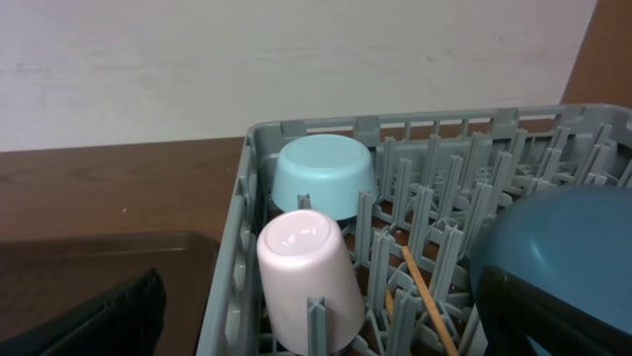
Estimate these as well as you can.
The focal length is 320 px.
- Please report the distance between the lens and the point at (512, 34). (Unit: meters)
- 0.564 meters
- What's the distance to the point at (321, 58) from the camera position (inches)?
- 22.0 inches
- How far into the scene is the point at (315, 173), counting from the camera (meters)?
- 0.300 meters
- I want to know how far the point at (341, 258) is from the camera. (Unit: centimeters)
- 20.6 centimeters
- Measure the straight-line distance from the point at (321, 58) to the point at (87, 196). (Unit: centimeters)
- 42.2 centimeters
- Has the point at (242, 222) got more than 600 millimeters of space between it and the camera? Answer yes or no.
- No
